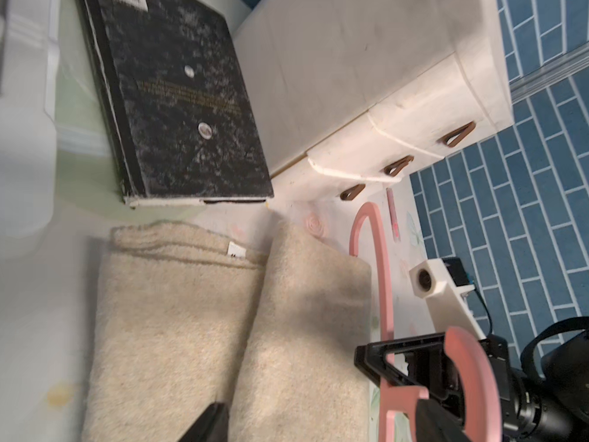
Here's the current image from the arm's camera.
### What left-right and up-down translation of the end effector aligns it with the black notebook at (187, 152), leaving depth alone (centimeters)?
left: 12.4, up: 2.9

### How far is it, along the gripper's heading, from the fingertips to the black notebook at (187, 152) (centimeters)? Number only.
21.7

